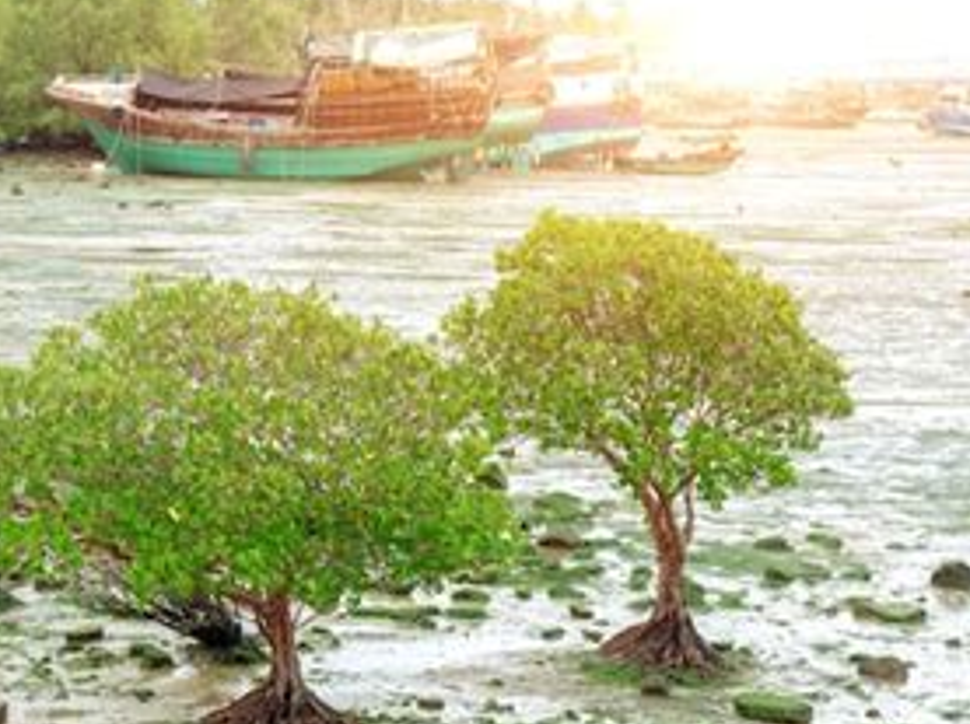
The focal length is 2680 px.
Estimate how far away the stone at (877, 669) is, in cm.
1890.6
